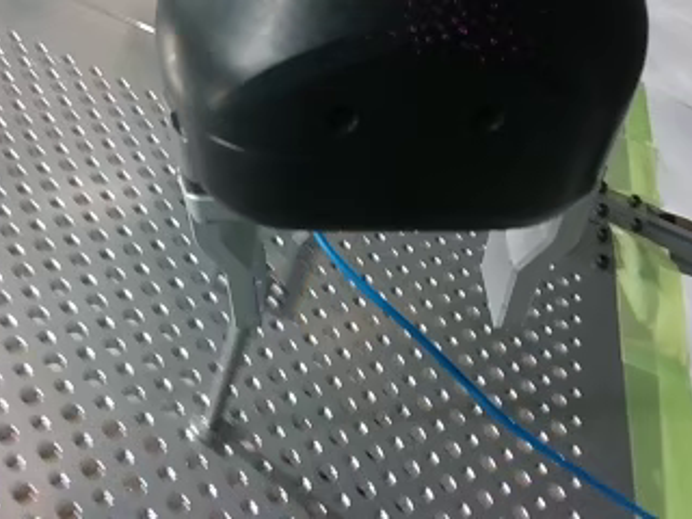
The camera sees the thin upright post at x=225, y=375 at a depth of 27.4 centimeters.
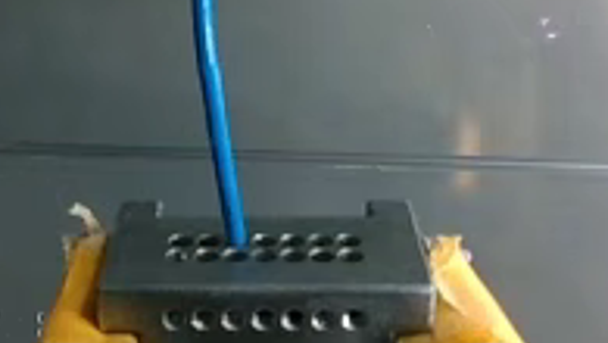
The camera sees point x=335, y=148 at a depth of 26.7 centimeters.
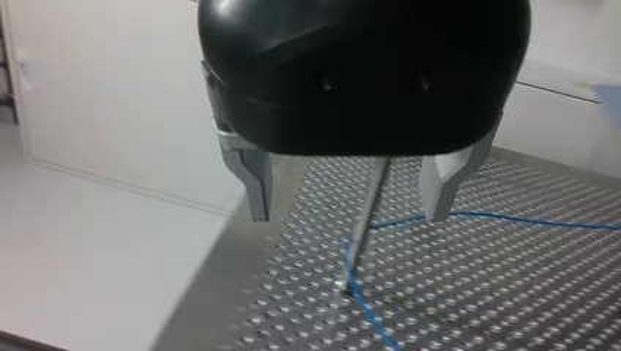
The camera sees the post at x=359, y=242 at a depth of 38.4 centimeters.
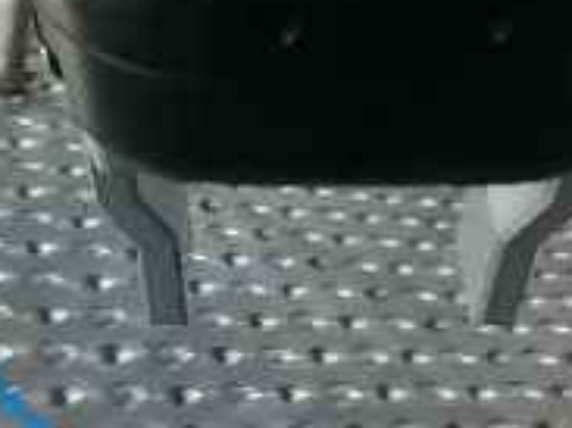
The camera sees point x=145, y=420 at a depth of 21.1 centimeters.
